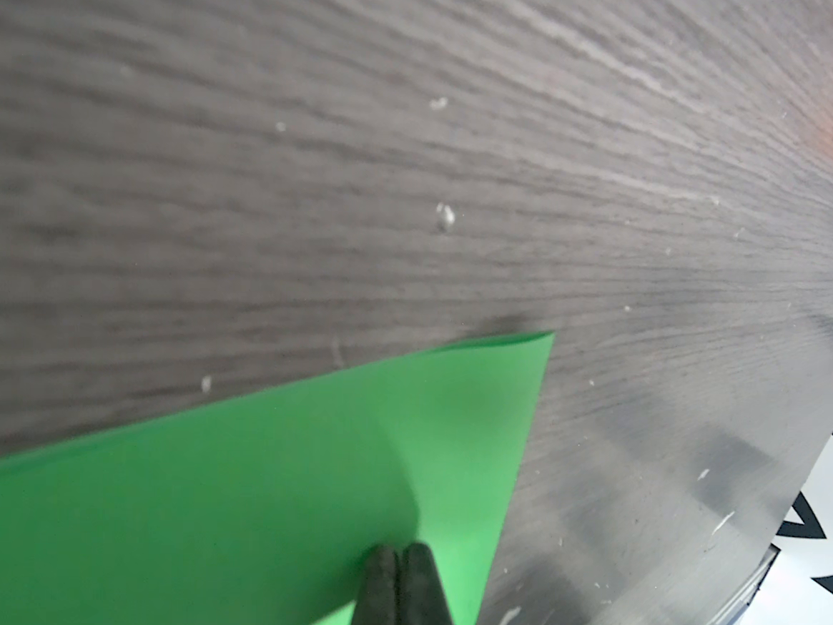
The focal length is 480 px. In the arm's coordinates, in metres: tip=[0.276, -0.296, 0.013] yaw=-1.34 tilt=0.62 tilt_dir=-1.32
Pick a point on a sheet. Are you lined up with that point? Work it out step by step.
Sheet: pixel (167, 543)
Going straight down, the gripper lands at: (377, 565)
Error right in the picture ≈ -0.035 m
Error up in the picture ≈ 0.032 m
Picture right, in the arm's axes = (cos(yaw), sin(yaw)) = (cos(-1.34), sin(-1.34)) = (0.229, -0.973)
Picture up, in the arm's axes = (-sin(yaw), cos(yaw)) = (0.973, 0.229)
Move = error right × picture right + error up × picture up = -0.035 × (0.229, -0.973) + 0.032 × (0.973, 0.229) = (0.023, 0.041) m
Target = tip + move = (0.276, -0.296) + (0.023, 0.041) = (0.299, -0.255) m
Length of the move = √(0.023² + 0.041²) = 0.047 m
Lined up (within 0.02 m)? 0.047 ≥ 0.02, so no
